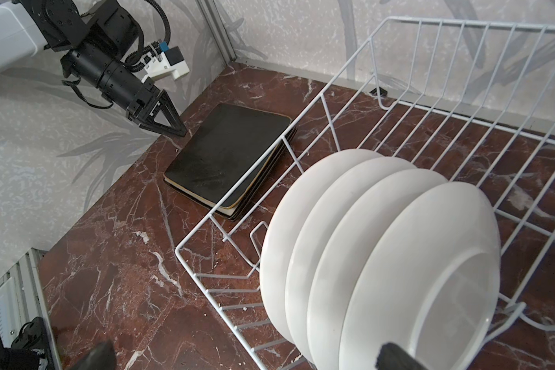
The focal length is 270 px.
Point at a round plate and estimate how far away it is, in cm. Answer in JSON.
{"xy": [371, 216], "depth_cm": 19.2}
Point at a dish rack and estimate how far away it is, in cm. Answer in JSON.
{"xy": [554, 67], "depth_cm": 32.7}
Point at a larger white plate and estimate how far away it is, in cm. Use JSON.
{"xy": [308, 188], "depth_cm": 22.2}
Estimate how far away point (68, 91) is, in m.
0.60
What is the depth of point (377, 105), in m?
0.47
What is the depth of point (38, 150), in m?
0.61
